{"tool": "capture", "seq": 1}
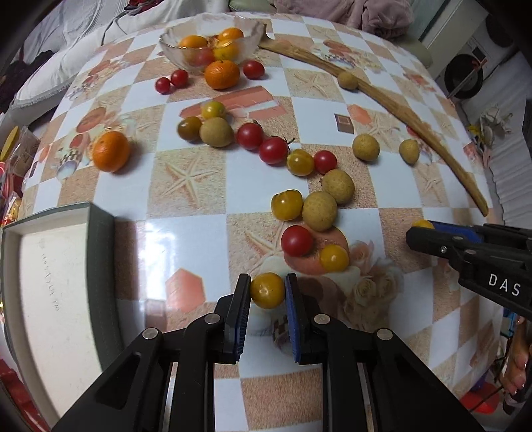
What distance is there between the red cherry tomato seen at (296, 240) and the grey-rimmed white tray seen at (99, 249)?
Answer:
145 millimetres
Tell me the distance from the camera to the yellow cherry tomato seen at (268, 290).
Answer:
109 millimetres
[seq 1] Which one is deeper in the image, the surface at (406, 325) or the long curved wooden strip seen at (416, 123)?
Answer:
the long curved wooden strip seen at (416, 123)
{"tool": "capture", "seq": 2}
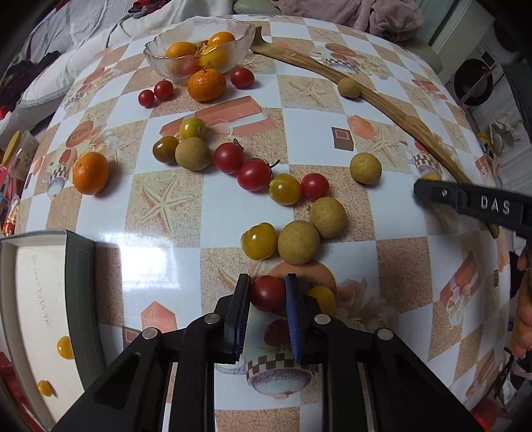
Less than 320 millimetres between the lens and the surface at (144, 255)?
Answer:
yep
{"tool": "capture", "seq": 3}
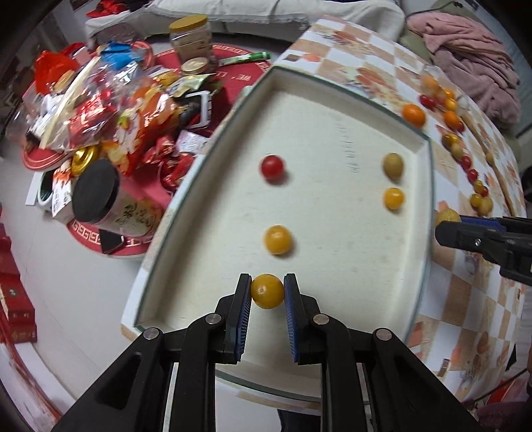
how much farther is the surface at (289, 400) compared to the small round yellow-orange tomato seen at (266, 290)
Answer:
23 millimetres
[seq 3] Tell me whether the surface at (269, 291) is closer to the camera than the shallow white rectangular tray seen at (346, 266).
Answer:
yep
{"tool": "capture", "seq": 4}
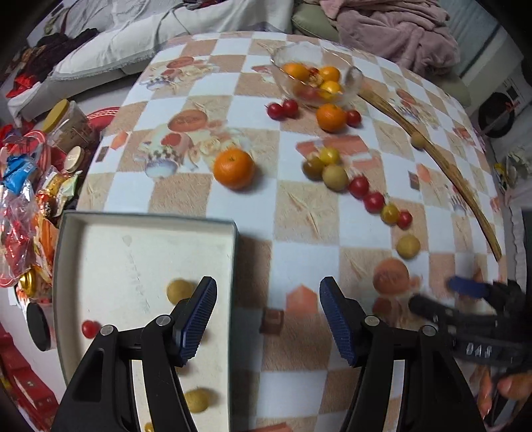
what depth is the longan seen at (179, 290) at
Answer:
149 millimetres
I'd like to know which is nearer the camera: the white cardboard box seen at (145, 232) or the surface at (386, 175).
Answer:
the white cardboard box seen at (145, 232)
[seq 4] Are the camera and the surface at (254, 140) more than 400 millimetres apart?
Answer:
nope
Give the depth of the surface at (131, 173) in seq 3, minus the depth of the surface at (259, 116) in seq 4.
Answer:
117 millimetres
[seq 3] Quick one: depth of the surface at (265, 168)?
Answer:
167 millimetres
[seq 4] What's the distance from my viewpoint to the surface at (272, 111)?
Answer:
215 millimetres
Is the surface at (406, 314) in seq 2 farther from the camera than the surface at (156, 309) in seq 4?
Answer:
nope
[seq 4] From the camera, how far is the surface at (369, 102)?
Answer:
250 millimetres
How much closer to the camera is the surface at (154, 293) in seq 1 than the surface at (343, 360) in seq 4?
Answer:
33 millimetres
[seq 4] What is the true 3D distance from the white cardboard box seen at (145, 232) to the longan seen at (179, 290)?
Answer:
75 millimetres
